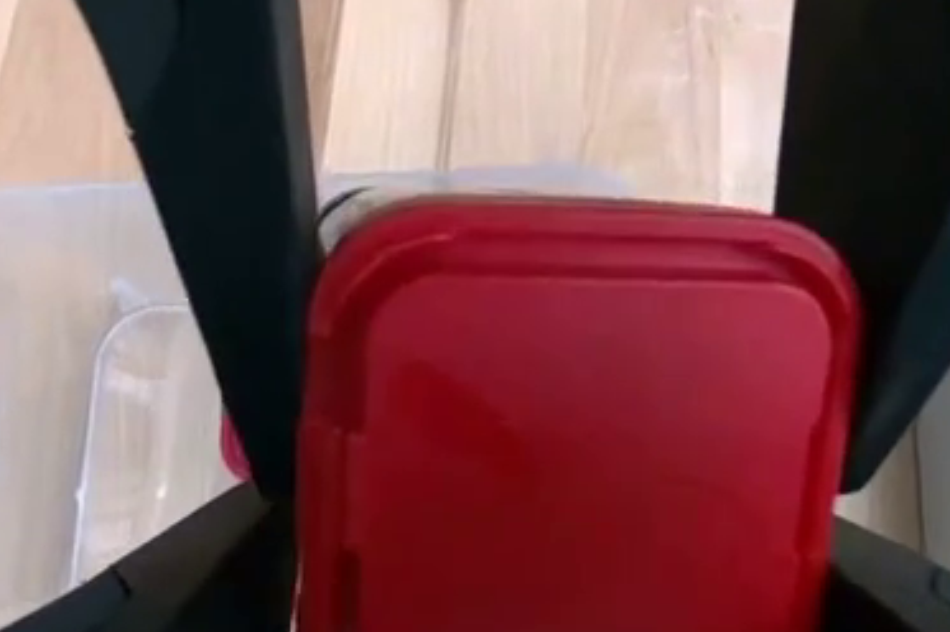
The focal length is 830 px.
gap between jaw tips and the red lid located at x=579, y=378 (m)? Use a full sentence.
The gap between the jaw tips and the red lid located at x=579, y=378 is about 0.048 m.
